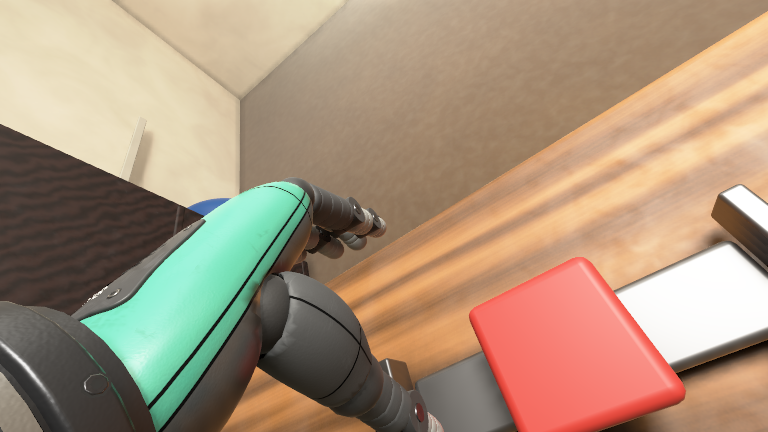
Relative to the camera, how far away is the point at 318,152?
2.036 metres

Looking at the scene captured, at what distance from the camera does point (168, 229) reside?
1.113 metres

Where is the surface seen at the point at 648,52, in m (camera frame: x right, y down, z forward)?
(0.906, -0.560, 1.175)

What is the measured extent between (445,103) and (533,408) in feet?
5.151

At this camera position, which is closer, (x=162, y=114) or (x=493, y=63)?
(x=493, y=63)

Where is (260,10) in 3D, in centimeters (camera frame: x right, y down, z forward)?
(-93.9, -156.3, 261.0)

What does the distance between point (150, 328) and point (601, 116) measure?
1.311 feet

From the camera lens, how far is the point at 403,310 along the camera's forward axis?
37.2 cm

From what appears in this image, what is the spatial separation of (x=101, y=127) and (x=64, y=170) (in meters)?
1.010

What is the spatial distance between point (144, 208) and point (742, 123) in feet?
4.327

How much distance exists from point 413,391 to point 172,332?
102 mm

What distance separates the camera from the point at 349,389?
0.108 metres

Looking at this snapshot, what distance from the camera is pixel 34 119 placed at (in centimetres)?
146.8

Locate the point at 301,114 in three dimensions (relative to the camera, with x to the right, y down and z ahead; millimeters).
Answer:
(-565, -695, 2349)

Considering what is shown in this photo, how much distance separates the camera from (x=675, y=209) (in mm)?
275

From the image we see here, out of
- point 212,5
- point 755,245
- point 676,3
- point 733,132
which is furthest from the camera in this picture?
point 212,5

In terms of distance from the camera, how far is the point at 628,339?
0.621 ft

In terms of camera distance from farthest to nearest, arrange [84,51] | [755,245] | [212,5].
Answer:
[212,5], [84,51], [755,245]

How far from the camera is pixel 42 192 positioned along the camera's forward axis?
0.863 meters

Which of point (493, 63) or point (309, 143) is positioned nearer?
point (493, 63)

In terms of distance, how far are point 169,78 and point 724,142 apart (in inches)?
114.88

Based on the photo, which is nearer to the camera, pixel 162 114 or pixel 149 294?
pixel 149 294

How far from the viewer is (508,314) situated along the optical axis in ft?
0.752
